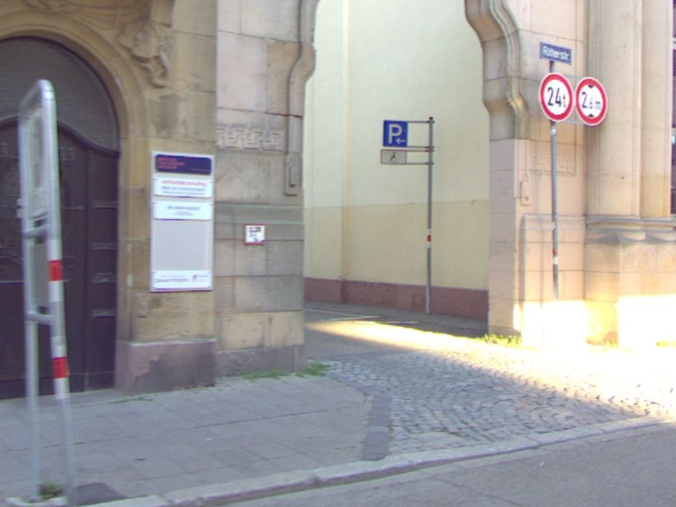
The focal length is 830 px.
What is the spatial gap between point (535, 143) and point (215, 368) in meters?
5.49

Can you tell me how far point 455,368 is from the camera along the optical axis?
9.09 meters

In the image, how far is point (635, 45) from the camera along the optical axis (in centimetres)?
1187

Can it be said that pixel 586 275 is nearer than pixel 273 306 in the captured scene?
No

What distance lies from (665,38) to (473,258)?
3992mm

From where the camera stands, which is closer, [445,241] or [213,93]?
[213,93]

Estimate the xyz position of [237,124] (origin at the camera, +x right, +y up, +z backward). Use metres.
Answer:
(-1.02, 1.25, -8.24)

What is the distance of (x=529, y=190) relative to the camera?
11109 millimetres

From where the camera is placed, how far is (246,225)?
8.17 meters

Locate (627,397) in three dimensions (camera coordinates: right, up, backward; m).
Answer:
(2.70, -1.31, -8.48)

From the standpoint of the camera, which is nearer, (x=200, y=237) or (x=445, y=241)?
(x=200, y=237)

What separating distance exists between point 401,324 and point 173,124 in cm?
580

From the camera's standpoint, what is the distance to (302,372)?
8.41m

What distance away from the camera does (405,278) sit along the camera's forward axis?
14.2 m

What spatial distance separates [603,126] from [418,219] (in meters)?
3.47

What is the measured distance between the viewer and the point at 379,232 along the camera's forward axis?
1467cm

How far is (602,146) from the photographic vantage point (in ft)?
37.6

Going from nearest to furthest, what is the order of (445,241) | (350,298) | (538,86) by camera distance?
(538,86) < (445,241) < (350,298)

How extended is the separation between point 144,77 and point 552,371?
5.25 m

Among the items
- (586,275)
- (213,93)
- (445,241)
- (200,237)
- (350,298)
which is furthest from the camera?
(350,298)

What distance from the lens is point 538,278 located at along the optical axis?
11085mm

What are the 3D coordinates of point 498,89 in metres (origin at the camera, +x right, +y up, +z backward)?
(1.98, 1.98, -10.80)

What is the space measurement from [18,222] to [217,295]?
3.61 metres
